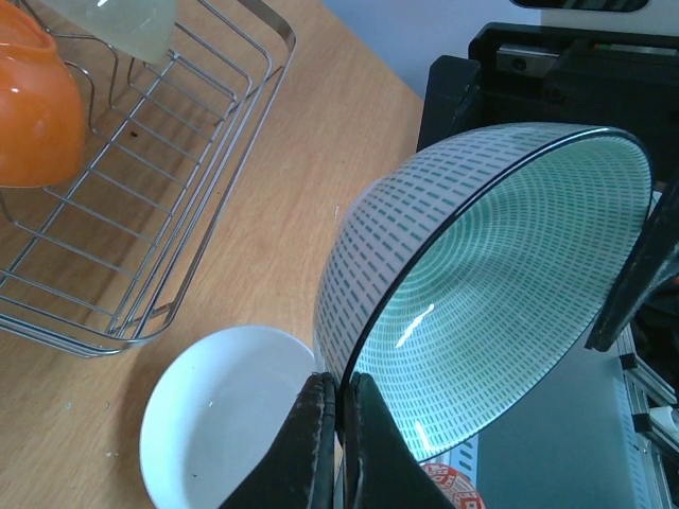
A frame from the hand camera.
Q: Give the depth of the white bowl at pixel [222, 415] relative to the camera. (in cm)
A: about 29.8 cm
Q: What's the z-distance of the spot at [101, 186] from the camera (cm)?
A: about 31.6 cm
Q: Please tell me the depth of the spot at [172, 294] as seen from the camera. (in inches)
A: about 12.4 in
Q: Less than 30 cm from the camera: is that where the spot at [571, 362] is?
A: no
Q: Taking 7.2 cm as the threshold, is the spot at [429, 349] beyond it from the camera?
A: yes
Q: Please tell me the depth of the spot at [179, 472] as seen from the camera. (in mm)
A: about 261 mm
